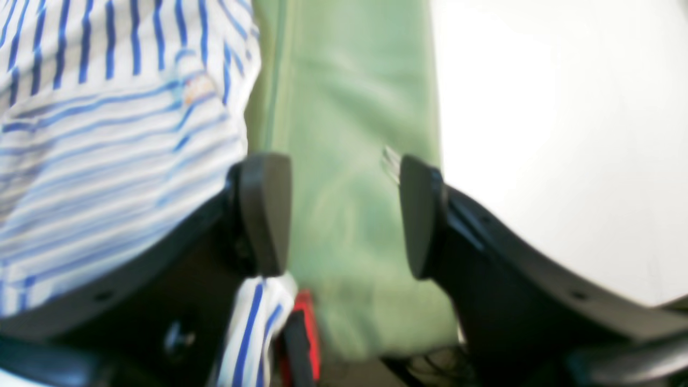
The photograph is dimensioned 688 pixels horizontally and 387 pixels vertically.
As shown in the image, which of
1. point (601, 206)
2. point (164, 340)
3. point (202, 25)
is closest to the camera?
point (164, 340)

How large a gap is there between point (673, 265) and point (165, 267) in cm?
50.5

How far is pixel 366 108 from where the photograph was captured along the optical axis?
276 mm

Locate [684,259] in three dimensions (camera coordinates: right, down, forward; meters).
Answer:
(0.404, 0.078, 0.342)

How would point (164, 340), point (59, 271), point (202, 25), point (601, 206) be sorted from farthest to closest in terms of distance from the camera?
1. point (601, 206)
2. point (202, 25)
3. point (59, 271)
4. point (164, 340)

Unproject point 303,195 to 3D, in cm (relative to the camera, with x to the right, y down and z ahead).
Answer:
(-3.4, 0.1, 24.2)

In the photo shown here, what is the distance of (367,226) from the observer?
25.1cm

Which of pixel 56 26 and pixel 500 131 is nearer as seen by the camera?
pixel 56 26

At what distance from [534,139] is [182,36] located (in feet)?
1.189

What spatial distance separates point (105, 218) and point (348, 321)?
0.619 feet

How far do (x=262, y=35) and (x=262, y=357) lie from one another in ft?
0.854

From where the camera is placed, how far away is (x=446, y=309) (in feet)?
0.826

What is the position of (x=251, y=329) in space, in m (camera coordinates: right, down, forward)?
(-0.055, 0.081, 0.175)

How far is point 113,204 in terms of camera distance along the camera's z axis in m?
0.206

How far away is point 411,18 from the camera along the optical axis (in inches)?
11.96

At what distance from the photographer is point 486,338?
7.1 cm

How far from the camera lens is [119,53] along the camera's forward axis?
232 mm

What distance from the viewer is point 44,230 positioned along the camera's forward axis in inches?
7.50

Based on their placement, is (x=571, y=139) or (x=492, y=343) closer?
(x=492, y=343)

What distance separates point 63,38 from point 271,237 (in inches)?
10.73

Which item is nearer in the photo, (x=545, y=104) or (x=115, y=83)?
(x=115, y=83)

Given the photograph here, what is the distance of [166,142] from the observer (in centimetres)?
22.5

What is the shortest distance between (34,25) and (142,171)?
0.138m
